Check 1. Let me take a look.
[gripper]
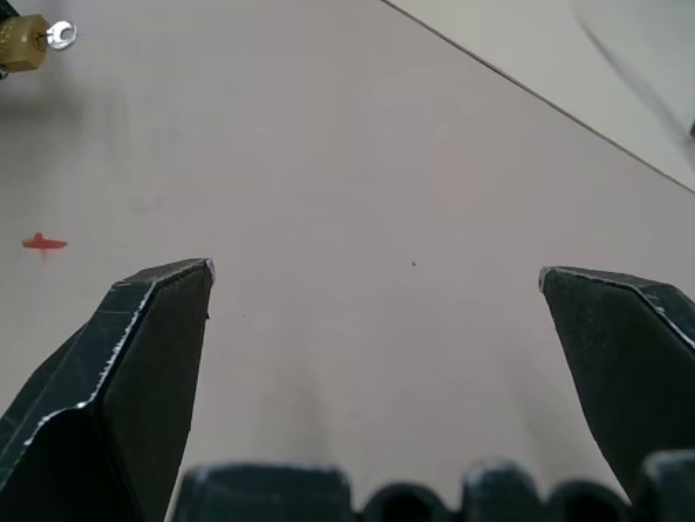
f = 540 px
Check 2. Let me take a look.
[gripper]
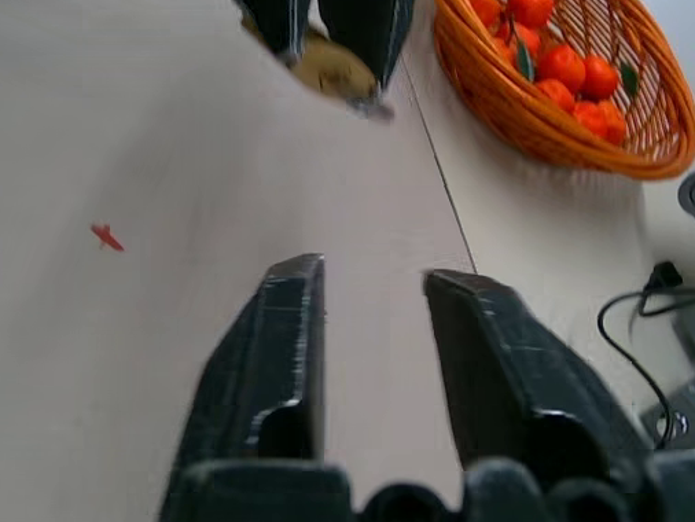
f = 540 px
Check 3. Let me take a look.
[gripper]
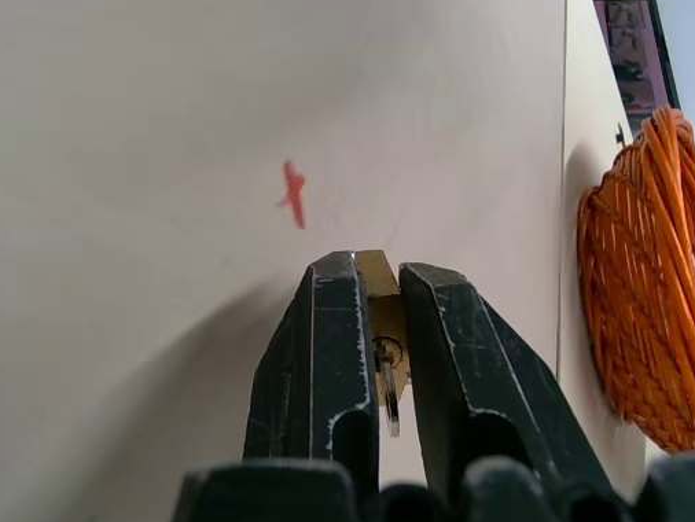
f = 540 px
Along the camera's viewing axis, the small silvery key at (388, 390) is 0.093 metres out.
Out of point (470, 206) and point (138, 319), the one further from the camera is point (470, 206).
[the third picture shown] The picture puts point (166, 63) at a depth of 0.105 metres.
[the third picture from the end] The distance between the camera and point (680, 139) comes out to 0.266 metres.
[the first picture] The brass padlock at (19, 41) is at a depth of 0.213 metres.
